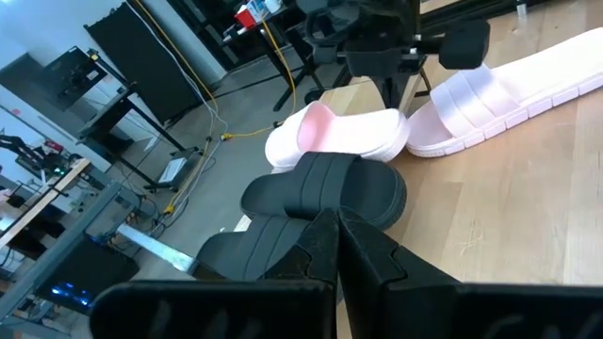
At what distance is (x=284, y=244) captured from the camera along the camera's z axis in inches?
11.90

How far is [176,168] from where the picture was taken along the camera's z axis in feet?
10.928

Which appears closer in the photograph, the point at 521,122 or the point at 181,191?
the point at 521,122

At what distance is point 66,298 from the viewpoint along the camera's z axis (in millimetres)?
2279

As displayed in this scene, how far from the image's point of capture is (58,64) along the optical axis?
2.632 meters

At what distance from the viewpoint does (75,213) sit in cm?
272.9

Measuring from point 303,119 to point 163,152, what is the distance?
3957 millimetres

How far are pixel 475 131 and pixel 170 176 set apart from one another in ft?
10.941

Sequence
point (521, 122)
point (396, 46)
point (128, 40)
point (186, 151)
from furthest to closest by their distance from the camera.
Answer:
point (128, 40) → point (186, 151) → point (521, 122) → point (396, 46)

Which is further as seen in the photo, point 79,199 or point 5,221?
point 79,199

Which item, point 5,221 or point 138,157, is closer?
point 5,221

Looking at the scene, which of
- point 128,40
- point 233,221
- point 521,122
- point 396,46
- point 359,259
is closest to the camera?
point 359,259

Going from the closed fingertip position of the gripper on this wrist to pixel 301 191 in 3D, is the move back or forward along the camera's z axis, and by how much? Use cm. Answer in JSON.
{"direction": "forward", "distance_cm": 22.6}

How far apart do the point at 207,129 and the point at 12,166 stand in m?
1.922

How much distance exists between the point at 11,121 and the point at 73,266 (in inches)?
77.80

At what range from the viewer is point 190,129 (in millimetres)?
4336

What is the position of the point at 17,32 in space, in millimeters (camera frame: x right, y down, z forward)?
(-3255, -1593, 3443)

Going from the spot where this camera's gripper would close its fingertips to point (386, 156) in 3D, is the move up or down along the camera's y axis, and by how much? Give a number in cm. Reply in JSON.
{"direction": "up", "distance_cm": 3.8}

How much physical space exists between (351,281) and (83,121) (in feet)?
12.020

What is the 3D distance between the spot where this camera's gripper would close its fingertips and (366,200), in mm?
219

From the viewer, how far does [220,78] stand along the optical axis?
16.830 feet

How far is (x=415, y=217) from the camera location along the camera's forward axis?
36.0 centimetres

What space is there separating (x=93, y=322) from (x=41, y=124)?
4.364m

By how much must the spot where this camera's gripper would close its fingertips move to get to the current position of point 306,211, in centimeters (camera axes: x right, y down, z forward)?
(-0.7, 2.2, 21.7)

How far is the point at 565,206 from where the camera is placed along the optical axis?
27.7 cm

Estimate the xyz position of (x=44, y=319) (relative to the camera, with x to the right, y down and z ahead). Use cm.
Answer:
(-209.9, 119.1, 244.8)

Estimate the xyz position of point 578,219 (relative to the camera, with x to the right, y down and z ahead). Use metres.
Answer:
(0.240, 0.041, 0.265)
